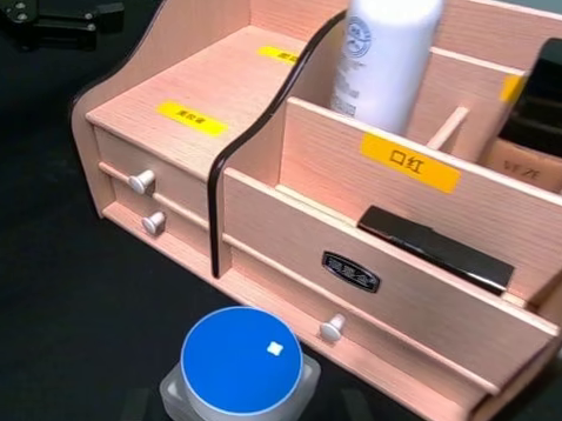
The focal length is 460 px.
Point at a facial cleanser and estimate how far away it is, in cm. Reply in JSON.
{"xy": [389, 42], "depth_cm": 21.4}
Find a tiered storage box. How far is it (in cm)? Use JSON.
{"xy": [238, 89], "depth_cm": 30.4}
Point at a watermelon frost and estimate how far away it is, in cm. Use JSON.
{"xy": [240, 383], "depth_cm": 19.7}
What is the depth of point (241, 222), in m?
0.25
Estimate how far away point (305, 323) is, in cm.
27.4
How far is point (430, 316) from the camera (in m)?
0.20
